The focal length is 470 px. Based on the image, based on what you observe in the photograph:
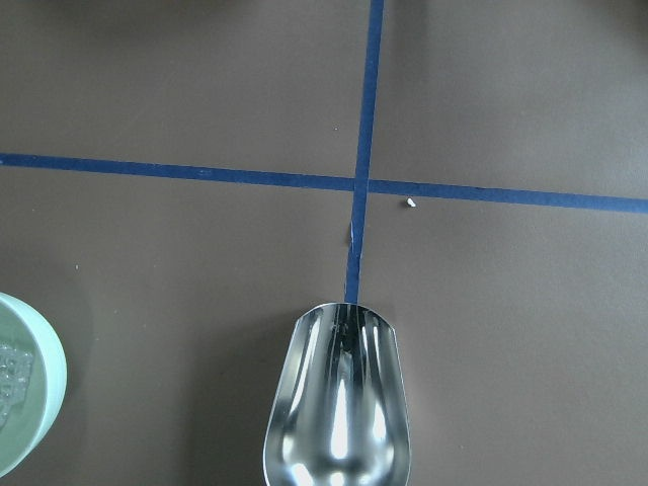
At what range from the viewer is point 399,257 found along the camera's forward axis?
353 millimetres

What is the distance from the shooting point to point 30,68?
1.235ft

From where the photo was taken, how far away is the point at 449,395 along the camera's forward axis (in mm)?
347

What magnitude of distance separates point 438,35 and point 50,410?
39.8 cm

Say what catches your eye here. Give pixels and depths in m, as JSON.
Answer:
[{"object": "metal scoop", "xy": [340, 405], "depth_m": 0.329}]

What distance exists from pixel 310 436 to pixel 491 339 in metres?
0.149

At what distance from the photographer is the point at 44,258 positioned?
37.0cm

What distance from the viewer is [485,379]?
345mm

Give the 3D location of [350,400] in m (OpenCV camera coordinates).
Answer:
(0.018, 0.112, 0.330)

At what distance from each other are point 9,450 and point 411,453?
0.294 m

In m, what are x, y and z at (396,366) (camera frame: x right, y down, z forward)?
(0.052, 0.090, 0.339)

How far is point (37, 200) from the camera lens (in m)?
0.372

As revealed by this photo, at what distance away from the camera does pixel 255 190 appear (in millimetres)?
361

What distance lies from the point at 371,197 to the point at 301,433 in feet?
0.585

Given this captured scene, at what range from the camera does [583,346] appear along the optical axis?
34.2 cm
